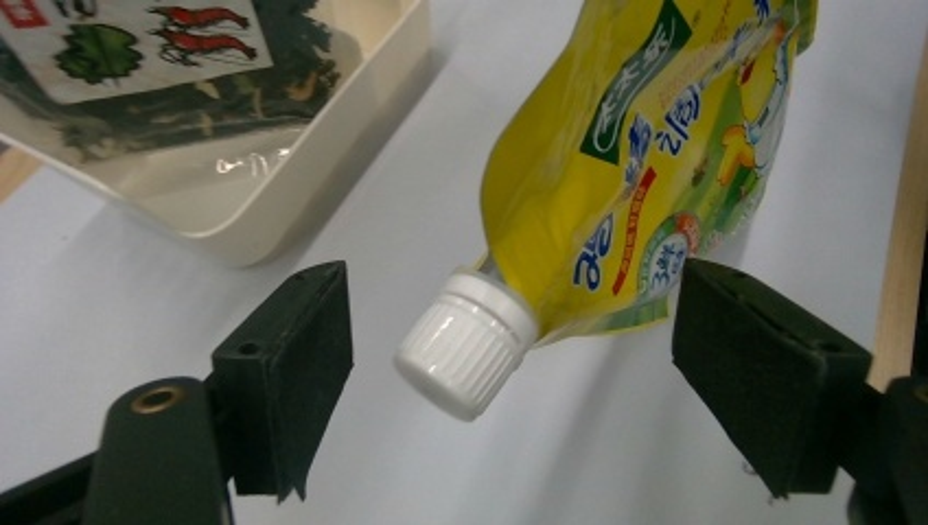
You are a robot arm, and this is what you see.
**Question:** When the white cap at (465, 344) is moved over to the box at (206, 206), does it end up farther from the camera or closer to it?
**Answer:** farther

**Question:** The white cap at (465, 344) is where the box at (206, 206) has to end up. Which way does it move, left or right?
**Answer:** right

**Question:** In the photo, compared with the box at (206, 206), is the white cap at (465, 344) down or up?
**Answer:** down

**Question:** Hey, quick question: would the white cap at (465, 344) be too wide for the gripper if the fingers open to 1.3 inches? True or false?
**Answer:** False

